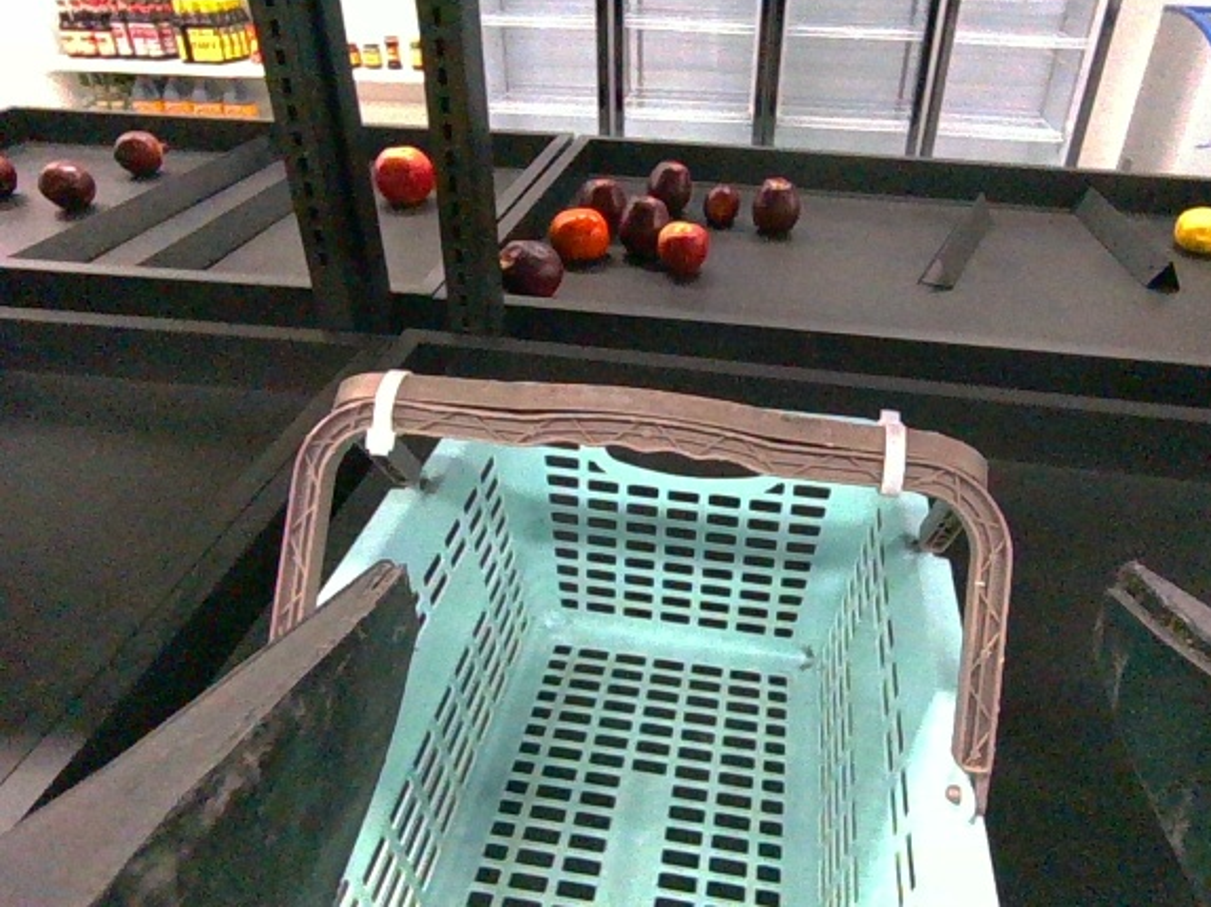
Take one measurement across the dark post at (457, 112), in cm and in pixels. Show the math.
True size ≈ 5.2 cm
Edge pixels: (428, 115), (485, 111)
Size in pixels = sqrt((485 - 428)^2 + (115 - 111)^2) = 57 px
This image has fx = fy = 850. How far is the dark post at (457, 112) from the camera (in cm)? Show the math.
Depth = focal length * true size / size in pixels = 850 * 5.2 / 57 = 77.5 cm
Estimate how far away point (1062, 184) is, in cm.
150.0
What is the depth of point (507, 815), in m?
0.507
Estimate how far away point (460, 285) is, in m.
0.871
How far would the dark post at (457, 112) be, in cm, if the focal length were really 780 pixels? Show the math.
Depth = focal length * true size / size in pixels = 780 * 5.2 / 57 = 71.2 cm
